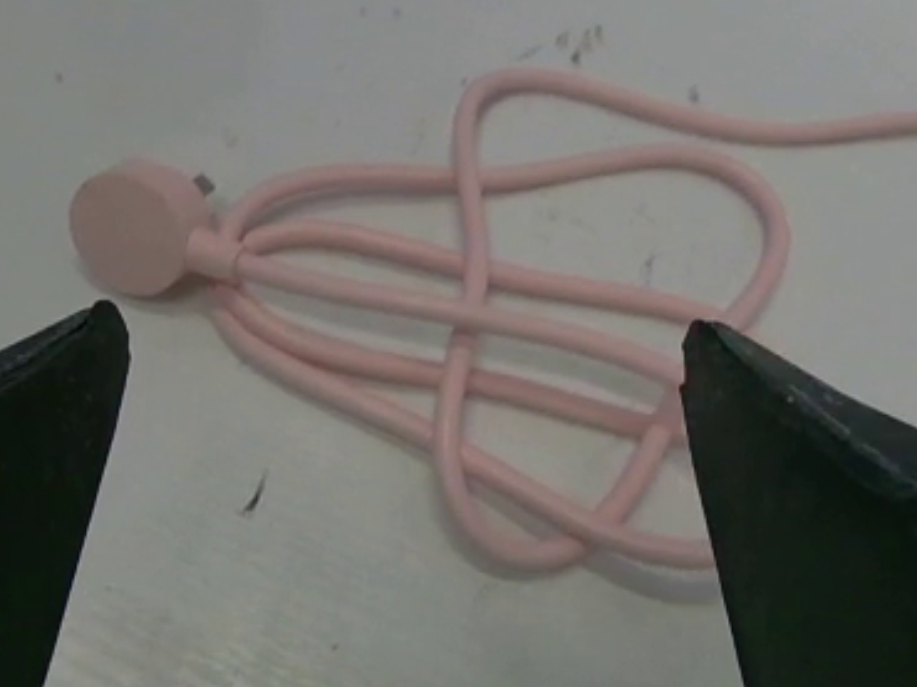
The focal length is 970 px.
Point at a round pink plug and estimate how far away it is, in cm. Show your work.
Pixel: (135, 224)
Opposite edges: (79, 259), (203, 197)
Size in the image = sqrt((203 - 79)^2 + (259 - 197)^2) = 139 px
Actual size ≈ 3.8 cm
Depth = focal length * actual size / size in the image = 970 * 3.8 / 139 = 26.5 cm
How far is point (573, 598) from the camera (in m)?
0.246
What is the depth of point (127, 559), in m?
0.232
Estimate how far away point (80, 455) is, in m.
0.133
